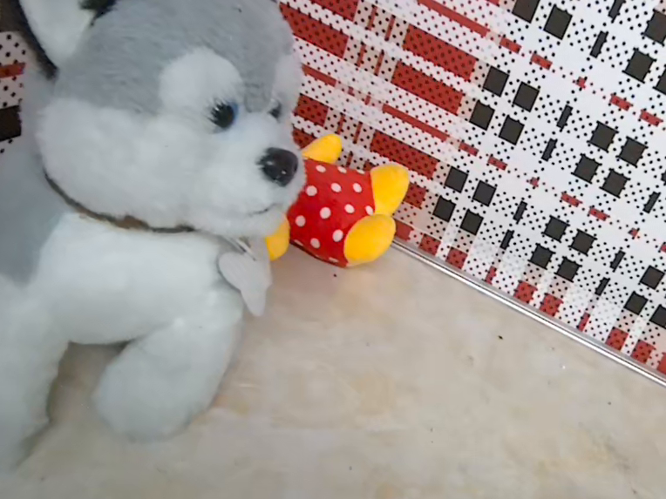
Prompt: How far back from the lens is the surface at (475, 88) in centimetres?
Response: 53.1 cm.

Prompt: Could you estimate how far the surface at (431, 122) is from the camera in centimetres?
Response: 56.3 cm.

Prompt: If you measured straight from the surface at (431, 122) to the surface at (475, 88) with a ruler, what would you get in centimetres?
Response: 5.4 cm.

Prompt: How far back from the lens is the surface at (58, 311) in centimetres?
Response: 31.9 cm.

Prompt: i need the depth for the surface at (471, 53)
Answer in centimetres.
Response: 51.9 cm.

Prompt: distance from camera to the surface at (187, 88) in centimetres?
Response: 26.4 cm.

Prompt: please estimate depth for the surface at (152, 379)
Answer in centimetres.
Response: 35.2 cm.

